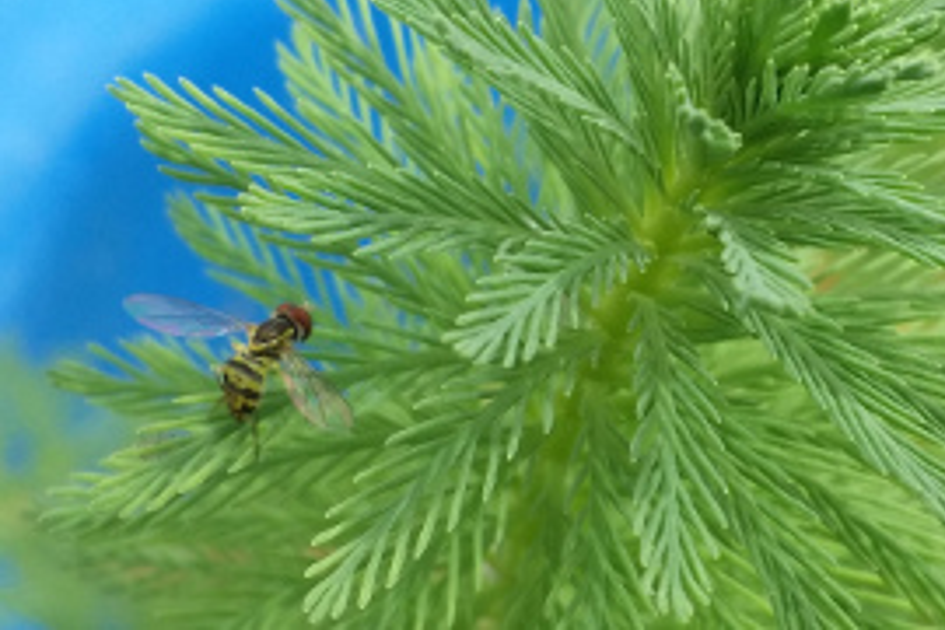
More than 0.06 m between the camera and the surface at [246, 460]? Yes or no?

Yes

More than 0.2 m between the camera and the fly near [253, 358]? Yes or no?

No

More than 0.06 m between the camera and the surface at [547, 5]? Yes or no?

Yes

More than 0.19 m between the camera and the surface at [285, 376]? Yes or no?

No

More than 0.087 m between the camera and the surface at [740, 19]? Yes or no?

Yes

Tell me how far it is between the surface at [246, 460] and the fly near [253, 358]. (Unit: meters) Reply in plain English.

The vector from the surface at [246, 460] to the fly near [253, 358] has a length of 0.006 m.

